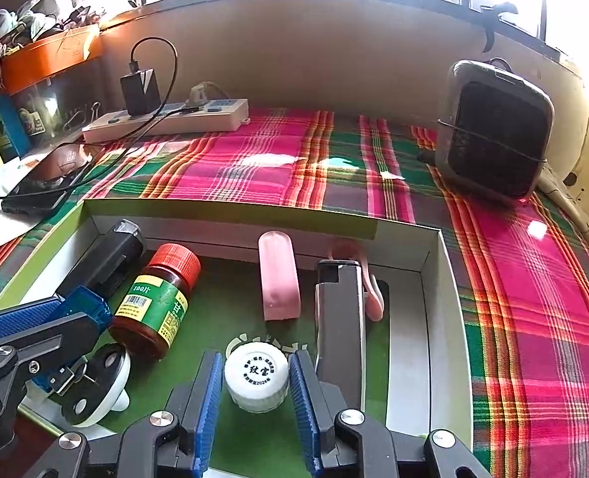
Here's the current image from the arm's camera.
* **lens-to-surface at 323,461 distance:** 2.5 inches
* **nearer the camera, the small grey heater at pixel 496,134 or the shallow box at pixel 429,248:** the shallow box
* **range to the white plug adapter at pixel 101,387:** 3.8 inches
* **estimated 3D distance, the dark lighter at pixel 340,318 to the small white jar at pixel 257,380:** 1.7 inches
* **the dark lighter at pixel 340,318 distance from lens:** 5.1 inches
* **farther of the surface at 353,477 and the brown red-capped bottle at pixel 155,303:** the brown red-capped bottle at pixel 155,303
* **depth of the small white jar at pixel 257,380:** 4.3 inches
